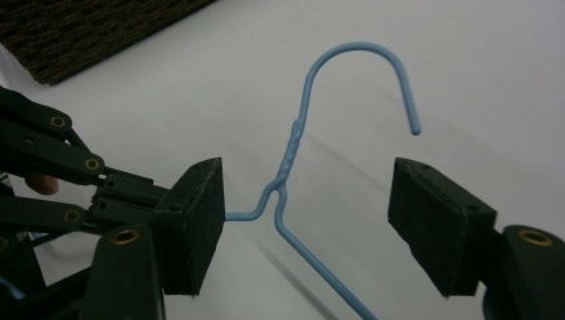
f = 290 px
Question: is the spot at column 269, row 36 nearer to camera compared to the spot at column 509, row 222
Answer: No.

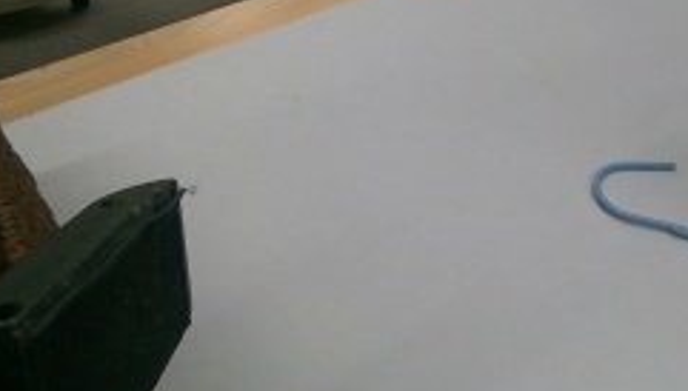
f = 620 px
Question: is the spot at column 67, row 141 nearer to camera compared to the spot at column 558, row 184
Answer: No.

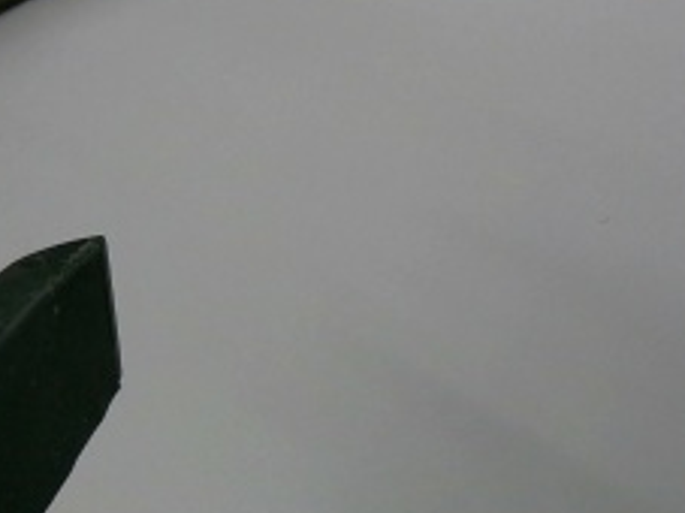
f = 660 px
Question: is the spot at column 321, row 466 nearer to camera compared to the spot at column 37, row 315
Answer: No.

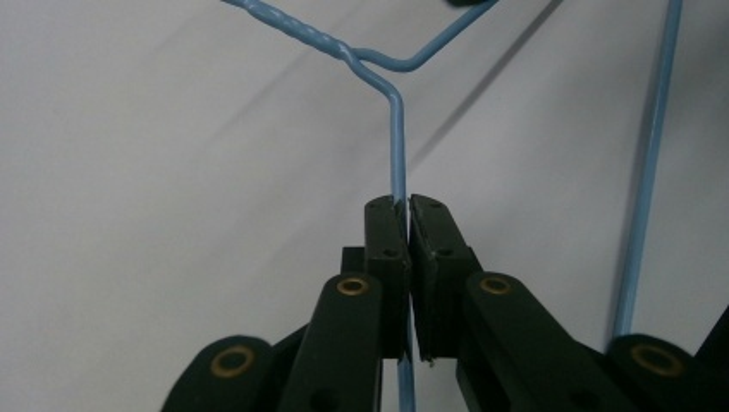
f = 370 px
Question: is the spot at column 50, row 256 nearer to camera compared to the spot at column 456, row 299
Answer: No.

